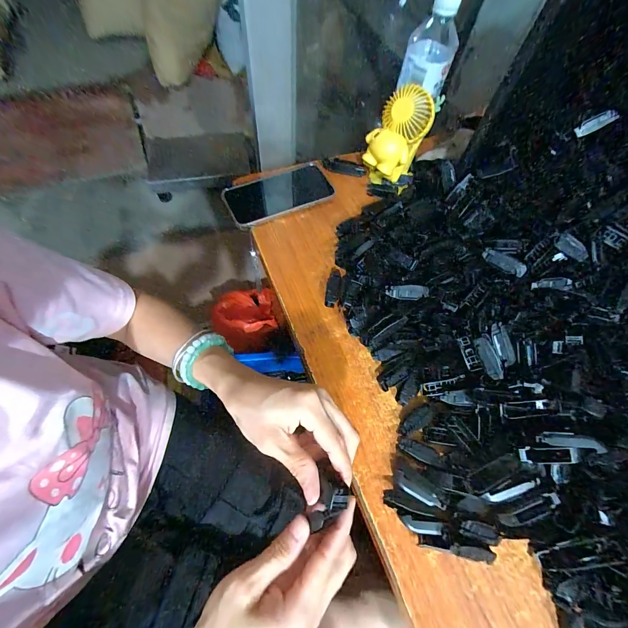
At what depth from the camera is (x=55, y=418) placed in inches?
9.23

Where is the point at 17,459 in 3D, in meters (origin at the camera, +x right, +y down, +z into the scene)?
(-0.209, 0.102, 0.215)

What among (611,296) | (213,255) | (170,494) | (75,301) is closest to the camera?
(75,301)

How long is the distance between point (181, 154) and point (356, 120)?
1.013 metres

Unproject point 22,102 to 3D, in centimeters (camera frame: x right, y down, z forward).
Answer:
(-140.2, -101.9, 146.4)

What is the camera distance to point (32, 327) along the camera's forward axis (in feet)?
0.787

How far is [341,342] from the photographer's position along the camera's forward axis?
1.260ft

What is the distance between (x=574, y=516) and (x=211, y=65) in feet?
6.572

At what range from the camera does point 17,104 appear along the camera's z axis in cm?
144.1

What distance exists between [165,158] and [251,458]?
147.6 centimetres

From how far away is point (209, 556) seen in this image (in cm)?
38.0

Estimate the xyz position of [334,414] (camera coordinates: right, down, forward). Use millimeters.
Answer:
(17, 81, 244)

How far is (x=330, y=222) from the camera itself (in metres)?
0.470

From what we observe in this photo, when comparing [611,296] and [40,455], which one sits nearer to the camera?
[40,455]

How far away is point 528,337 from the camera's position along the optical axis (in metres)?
0.332

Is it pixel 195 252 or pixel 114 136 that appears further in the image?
pixel 114 136

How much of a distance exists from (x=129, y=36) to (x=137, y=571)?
2.187 meters

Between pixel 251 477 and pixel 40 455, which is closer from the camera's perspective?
pixel 40 455

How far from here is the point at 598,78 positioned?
1.238 ft

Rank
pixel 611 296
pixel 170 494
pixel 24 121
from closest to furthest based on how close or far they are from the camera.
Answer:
pixel 611 296
pixel 170 494
pixel 24 121

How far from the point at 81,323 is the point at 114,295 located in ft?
0.147

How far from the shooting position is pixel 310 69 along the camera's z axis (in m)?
0.629

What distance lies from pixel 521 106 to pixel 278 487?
0.624 metres
